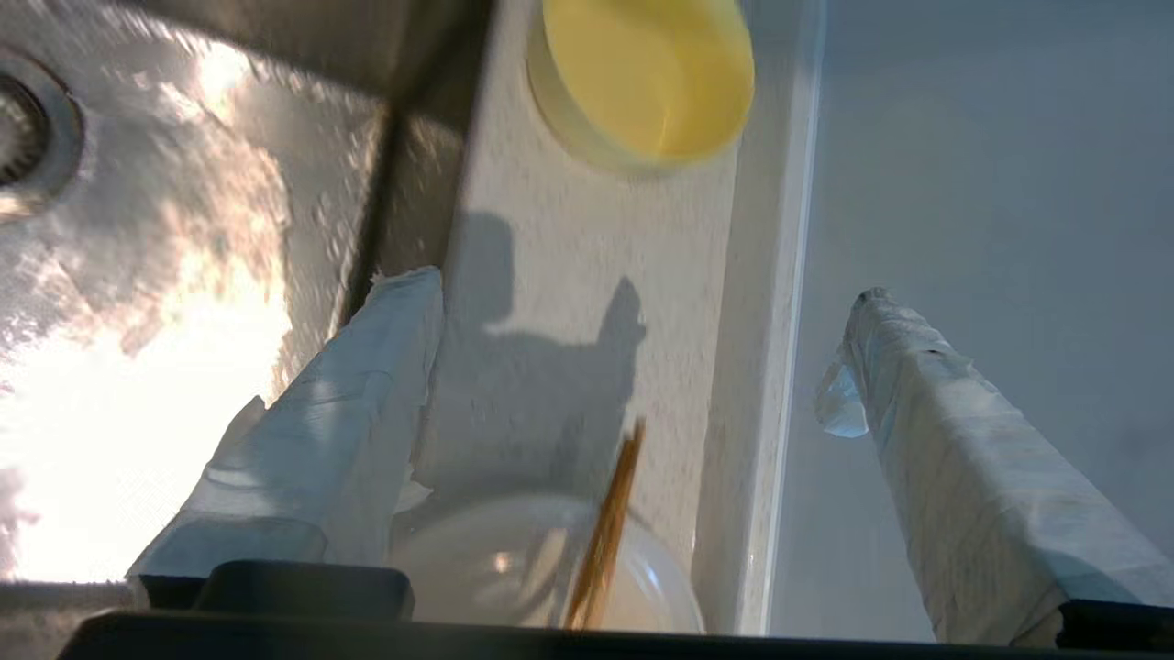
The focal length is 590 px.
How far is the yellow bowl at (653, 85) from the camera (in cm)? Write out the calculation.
Physical size ≈ 11.9 cm
Edges: (531, 85), (753, 85)
Apparent size = 753 - 531 = 222 px
Distance = focal length · physical size / apparent size = 590 · 11.9 / 222 = 31.6 cm
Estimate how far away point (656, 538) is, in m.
0.293
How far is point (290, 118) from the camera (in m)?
0.451
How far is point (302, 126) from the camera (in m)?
0.455
